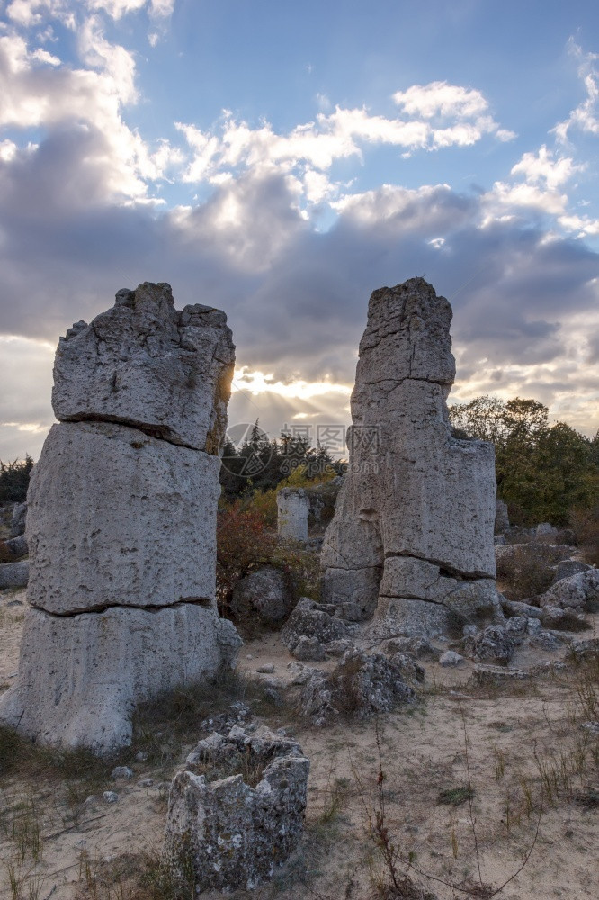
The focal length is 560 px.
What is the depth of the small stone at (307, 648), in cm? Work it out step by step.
Endpoints: (290, 651), (325, 651)
True size ≈ 37.8 cm
Size in pixels = 325 - 290 = 35 px
Depth = focal length · true size / size in pixels = 560 · 37.8 / 35 = 604.8 cm
